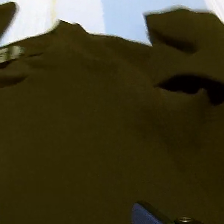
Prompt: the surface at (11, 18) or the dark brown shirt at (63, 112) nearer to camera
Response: The dark brown shirt at (63, 112)

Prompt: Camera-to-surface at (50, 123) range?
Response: About 27.8 cm

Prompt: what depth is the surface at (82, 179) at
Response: About 24.3 cm

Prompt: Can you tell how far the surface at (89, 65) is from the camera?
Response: About 31.1 cm

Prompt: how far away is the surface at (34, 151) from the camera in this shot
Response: About 26.2 cm

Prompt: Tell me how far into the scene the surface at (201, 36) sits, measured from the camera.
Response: About 29.7 cm

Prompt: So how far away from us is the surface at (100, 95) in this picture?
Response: About 28.8 cm

